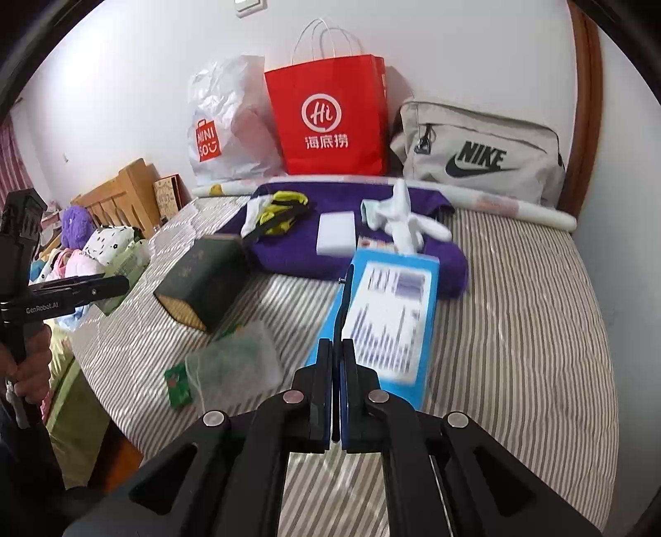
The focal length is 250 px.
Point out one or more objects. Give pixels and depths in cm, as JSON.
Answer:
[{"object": "blue tissue pack", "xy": [390, 318], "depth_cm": 20.0}, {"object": "purple cloth", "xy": [296, 258], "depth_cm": 31.0}, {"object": "white sponge block", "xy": [337, 233], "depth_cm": 33.1}]

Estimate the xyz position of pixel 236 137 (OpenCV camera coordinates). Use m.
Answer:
(-0.217, -0.313, 0.460)

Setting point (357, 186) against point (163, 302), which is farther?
point (357, 186)

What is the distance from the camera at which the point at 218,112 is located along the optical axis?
42.7cm

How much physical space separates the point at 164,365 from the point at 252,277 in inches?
6.86

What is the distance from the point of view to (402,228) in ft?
1.038

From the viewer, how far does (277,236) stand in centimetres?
39.3

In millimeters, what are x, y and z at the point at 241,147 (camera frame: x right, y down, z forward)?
(-210, -297, 482)

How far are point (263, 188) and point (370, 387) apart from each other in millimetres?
466

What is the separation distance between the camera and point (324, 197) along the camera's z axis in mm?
451

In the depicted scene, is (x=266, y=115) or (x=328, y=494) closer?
(x=328, y=494)

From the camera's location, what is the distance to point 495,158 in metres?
0.349

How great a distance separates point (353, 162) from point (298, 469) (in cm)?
52.3

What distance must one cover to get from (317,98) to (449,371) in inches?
19.96

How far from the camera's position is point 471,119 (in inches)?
13.67

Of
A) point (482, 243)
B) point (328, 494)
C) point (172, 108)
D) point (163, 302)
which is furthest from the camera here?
point (172, 108)

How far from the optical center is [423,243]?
31.4 cm

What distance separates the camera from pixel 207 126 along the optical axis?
1.469 ft
